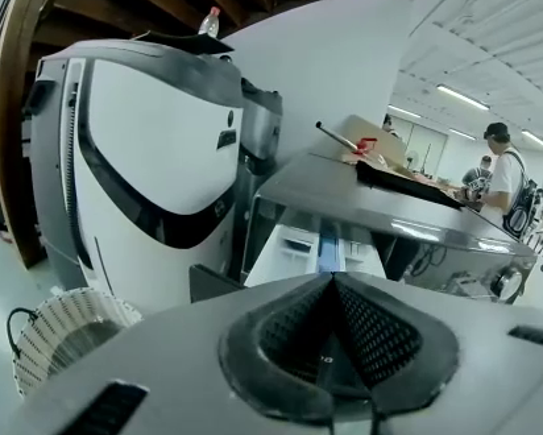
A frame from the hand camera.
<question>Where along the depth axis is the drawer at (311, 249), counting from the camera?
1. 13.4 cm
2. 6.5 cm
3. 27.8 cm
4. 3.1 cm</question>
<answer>3.</answer>
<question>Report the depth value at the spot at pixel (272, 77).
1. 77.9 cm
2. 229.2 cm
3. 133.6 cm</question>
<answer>3.</answer>
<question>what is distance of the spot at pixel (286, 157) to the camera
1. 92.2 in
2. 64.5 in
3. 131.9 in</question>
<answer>2.</answer>
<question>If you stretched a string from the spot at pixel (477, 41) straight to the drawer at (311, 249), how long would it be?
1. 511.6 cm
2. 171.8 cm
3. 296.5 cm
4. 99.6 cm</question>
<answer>3.</answer>
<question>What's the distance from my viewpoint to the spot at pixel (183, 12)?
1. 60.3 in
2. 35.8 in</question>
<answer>2.</answer>
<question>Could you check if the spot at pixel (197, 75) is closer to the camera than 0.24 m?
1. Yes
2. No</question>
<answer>2.</answer>
